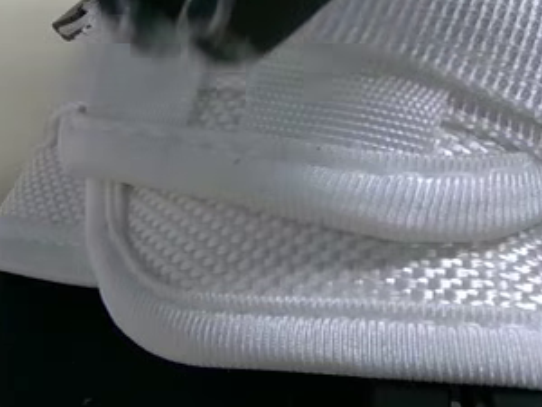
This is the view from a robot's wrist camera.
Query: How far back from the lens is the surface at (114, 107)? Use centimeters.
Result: roughly 8 centimeters
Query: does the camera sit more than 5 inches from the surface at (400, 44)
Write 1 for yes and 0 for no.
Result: 0
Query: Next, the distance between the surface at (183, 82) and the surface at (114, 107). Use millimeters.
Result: roughly 9 millimeters
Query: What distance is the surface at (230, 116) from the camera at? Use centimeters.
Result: roughly 8 centimeters
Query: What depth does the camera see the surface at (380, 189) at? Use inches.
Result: roughly 3 inches
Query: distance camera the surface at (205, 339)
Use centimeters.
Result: roughly 7 centimeters
